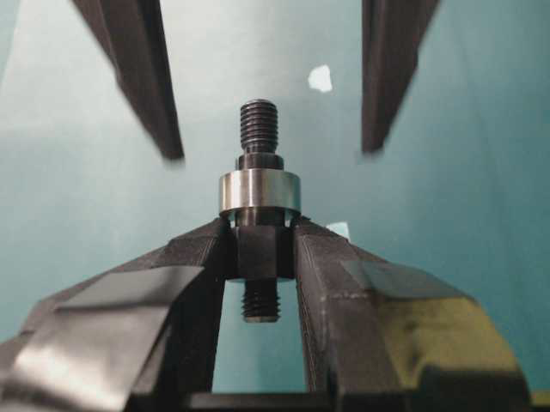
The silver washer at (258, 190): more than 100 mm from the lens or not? Yes
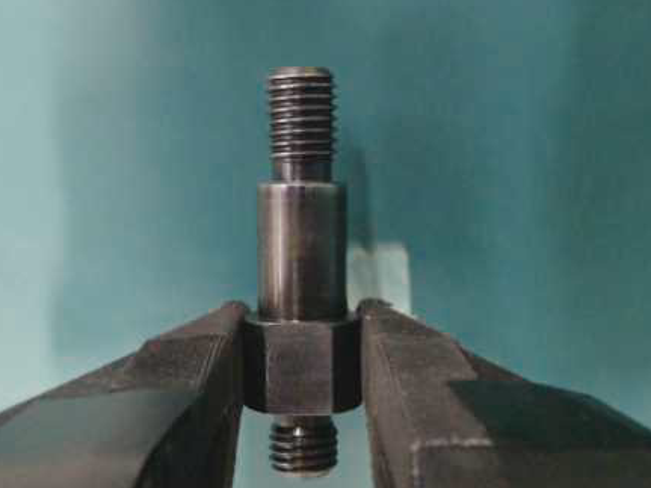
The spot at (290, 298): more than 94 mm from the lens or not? Yes
